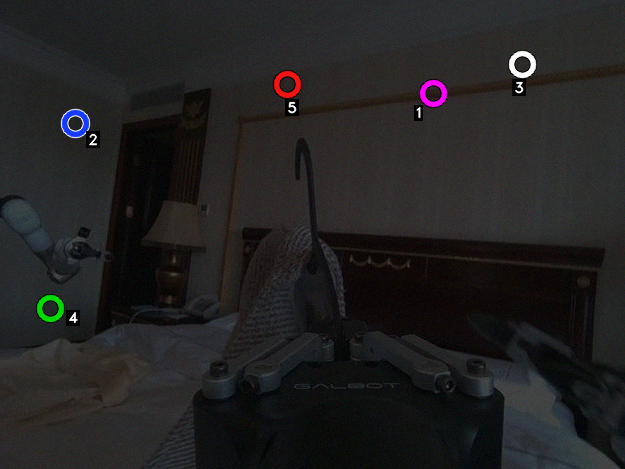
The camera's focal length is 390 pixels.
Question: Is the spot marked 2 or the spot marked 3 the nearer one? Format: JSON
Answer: {"answer": "spot marked 3"}

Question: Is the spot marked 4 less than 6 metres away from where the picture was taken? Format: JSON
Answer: {"answer": true}

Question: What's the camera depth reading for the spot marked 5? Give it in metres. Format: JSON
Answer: {"answer_m": 2.60}

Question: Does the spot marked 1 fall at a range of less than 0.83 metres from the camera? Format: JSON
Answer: {"answer": false}

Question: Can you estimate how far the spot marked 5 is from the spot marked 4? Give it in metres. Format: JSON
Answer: {"answer_m": 2.68}

